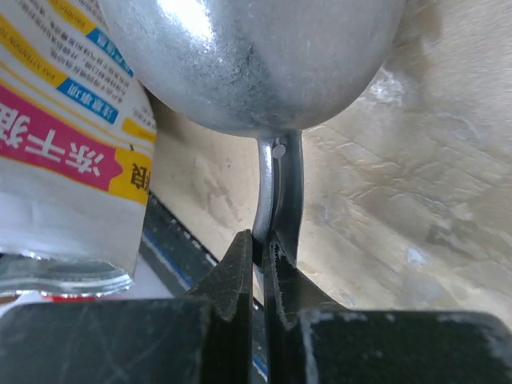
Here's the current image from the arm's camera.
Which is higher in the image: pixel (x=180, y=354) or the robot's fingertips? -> the robot's fingertips
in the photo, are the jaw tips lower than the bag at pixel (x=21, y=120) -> yes
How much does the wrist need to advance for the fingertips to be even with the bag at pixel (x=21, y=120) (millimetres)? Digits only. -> 50
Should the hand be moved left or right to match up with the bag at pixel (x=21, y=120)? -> left
